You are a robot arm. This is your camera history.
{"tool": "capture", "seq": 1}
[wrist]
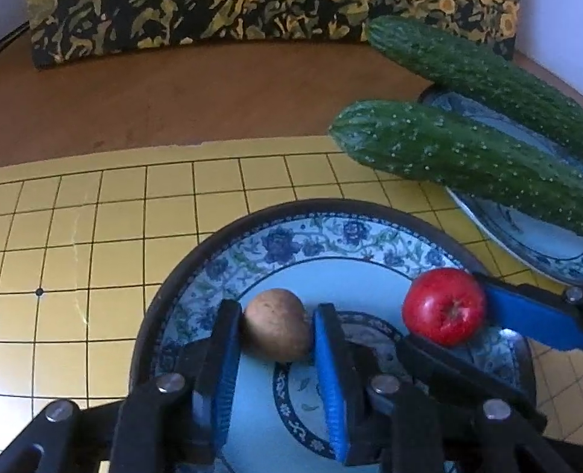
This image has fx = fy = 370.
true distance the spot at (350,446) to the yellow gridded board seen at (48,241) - 5.8 inches
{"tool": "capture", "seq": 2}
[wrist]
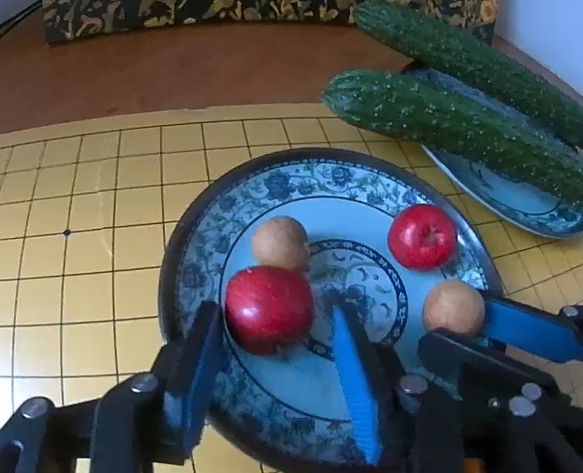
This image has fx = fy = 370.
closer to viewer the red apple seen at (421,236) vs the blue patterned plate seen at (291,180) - the red apple
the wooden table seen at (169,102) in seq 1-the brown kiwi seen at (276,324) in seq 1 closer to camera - the brown kiwi
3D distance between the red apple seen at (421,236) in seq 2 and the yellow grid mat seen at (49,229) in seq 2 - 6.6 inches
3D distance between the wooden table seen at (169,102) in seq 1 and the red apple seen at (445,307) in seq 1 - 7.5 inches
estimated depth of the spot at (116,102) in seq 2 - 8.1 inches
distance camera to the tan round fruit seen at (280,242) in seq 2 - 5.4 inches
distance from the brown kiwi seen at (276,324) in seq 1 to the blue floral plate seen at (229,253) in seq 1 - 1.5 inches
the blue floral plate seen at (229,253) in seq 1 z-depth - 5.4 inches
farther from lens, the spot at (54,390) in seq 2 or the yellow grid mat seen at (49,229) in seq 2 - the yellow grid mat seen at (49,229) in seq 2
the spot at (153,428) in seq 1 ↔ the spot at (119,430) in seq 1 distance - 0.3 inches
